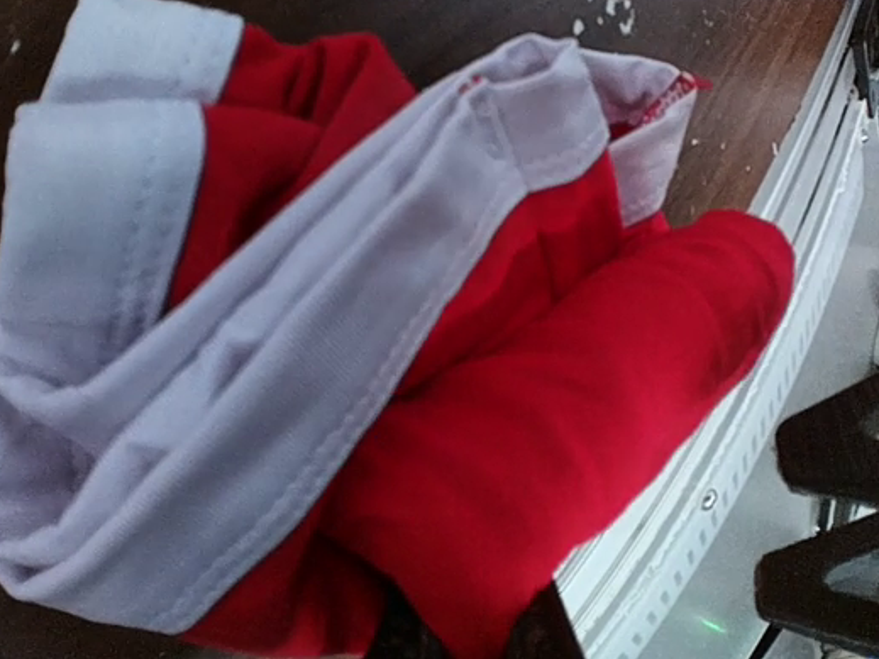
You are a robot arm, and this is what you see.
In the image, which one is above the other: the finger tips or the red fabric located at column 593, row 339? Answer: the red fabric located at column 593, row 339
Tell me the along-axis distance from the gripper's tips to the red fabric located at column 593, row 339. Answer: approx. 1.1 cm
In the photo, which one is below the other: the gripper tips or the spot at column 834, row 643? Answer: the spot at column 834, row 643
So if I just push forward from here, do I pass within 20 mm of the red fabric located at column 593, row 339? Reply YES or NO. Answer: NO
